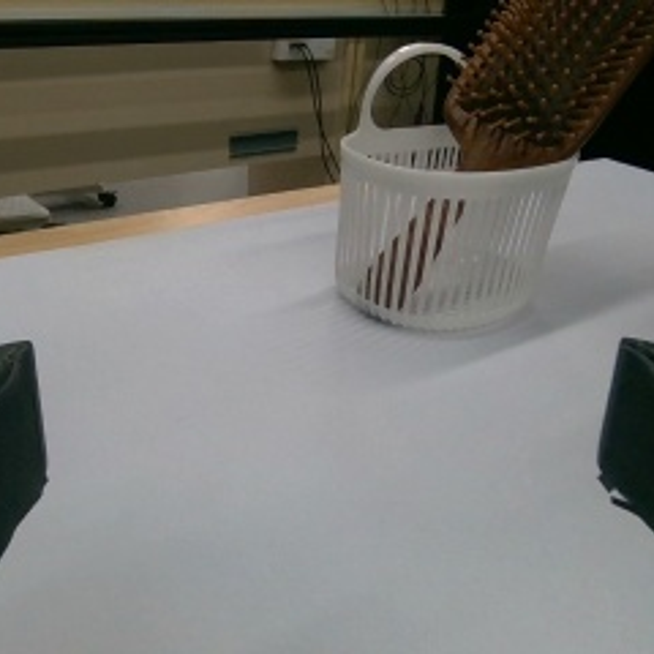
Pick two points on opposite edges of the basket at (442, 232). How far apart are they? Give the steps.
Real size ≈ 12.1 cm
Edges: (342, 160), (551, 228)
Size in the image = √((551 − 342)² + (228 − 160)²) = 220 px
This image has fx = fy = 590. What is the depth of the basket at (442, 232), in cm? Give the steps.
Distance = focal length × real size ÷ size in the image = 590 × 12.1 ÷ 220 = 32.5 cm
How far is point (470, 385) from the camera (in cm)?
29.4
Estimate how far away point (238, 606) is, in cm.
18.9
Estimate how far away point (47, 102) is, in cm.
131.8
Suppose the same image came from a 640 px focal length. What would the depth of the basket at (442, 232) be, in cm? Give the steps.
Distance = focal length × real size ÷ size in the image = 640 × 12.1 ÷ 220 = 35.2 cm
